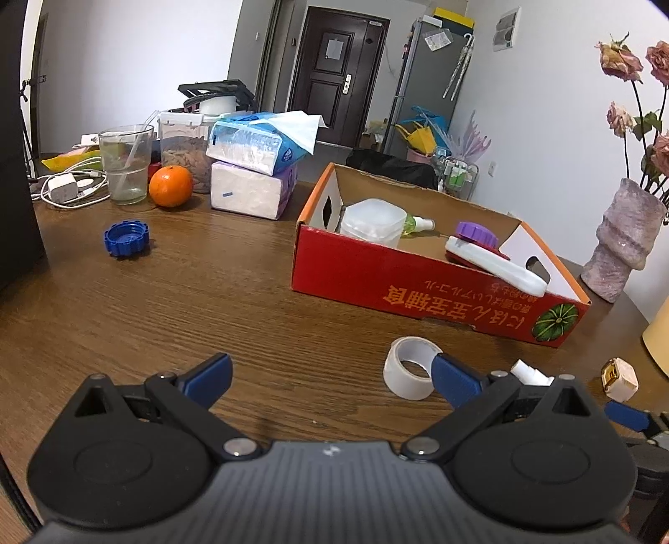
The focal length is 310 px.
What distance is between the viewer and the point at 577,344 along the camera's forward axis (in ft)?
1.047

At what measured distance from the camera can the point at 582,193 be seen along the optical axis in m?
0.846

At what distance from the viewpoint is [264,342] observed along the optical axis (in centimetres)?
23.9

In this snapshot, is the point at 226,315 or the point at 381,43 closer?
the point at 226,315

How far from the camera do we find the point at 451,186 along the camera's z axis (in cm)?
182.6

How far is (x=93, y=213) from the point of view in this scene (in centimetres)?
34.2

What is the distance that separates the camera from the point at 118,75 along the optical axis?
6.495 ft

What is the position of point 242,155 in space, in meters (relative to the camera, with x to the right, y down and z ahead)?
(-0.114, -0.155, 0.361)

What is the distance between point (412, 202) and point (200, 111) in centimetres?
36.0

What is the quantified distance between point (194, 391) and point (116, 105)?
3387mm

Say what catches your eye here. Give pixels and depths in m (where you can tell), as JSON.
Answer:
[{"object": "tape roll", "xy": [408, 373]}, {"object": "glass", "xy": [124, 165]}, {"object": "blue cap", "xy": [126, 239], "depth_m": 0.295}]

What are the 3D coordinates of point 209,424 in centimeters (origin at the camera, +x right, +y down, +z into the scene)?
(-3.0, 3.6, 6.6)

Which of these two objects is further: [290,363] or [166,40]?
[166,40]

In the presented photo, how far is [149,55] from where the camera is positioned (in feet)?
6.240

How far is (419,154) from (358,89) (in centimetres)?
231.0

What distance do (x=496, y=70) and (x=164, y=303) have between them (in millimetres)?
2409

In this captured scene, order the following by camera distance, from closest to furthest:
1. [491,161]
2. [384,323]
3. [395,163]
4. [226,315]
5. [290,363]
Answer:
[290,363] < [226,315] < [384,323] < [395,163] < [491,161]

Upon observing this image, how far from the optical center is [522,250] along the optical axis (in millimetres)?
424
